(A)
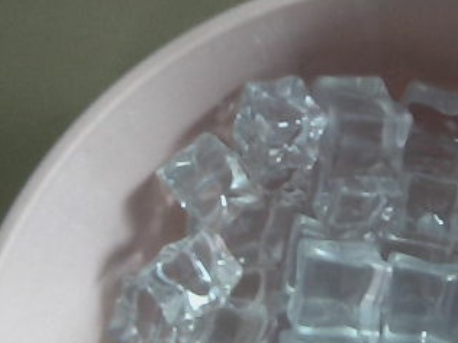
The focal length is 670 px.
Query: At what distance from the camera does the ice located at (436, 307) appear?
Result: It's 0.175 meters away.
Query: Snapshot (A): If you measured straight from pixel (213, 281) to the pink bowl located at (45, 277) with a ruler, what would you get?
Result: Roughly 0.046 meters in a straight line.
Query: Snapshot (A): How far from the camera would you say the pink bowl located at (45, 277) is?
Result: The camera is 0.164 meters from the pink bowl located at (45, 277).
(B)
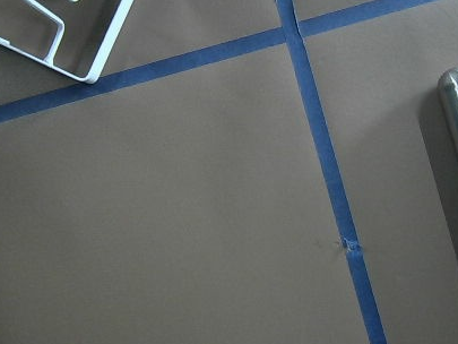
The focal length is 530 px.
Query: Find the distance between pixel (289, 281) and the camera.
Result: Around 0.315 meters.
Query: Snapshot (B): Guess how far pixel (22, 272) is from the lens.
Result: About 0.327 meters from the camera.
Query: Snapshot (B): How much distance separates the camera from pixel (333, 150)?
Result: 0.311 meters.
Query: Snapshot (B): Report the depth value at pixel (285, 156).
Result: Maybe 0.313 meters.
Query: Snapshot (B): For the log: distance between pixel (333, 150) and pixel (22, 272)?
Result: It's about 0.200 meters.
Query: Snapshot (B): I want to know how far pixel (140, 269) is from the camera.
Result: 0.322 meters.
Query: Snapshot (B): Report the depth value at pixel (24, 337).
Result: Roughly 0.328 meters from the viewpoint.
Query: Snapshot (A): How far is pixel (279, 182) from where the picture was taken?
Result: It's roughly 0.185 meters from the lens.
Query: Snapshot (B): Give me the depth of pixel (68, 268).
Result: The depth is 0.325 meters.
